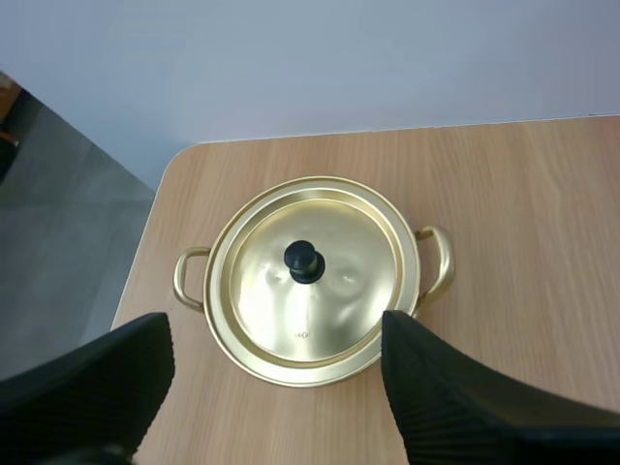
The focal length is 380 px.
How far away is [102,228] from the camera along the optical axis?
1.476 metres

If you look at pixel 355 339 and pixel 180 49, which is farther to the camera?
pixel 180 49

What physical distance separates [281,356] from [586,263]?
26.1 cm

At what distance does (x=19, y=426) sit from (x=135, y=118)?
46.6 centimetres

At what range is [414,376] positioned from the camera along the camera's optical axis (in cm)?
8.8

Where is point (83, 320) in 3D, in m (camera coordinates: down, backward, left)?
(0.307, -1.293, 0.808)

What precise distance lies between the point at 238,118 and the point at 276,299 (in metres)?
0.246

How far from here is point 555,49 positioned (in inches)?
12.21

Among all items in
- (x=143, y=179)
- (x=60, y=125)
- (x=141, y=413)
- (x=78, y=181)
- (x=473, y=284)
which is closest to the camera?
(x=141, y=413)

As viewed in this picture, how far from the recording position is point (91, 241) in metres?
1.456

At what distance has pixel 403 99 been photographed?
380mm

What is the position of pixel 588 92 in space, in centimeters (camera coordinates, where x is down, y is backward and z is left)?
(-12.9, -34.4, -25.1)

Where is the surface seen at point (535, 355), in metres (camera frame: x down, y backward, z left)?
(0.096, -0.290, -0.169)

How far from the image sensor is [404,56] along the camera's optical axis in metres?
0.334

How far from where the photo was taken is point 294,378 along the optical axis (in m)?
0.256

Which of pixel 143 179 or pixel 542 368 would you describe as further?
pixel 143 179

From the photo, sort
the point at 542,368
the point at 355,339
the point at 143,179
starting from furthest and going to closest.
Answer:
the point at 143,179 → the point at 542,368 → the point at 355,339

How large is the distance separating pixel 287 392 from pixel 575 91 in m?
0.378

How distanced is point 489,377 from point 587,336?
0.919ft

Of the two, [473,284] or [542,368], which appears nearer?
[542,368]

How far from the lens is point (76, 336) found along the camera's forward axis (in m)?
1.270

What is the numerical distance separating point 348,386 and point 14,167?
2.165m

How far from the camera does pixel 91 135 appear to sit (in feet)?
1.627
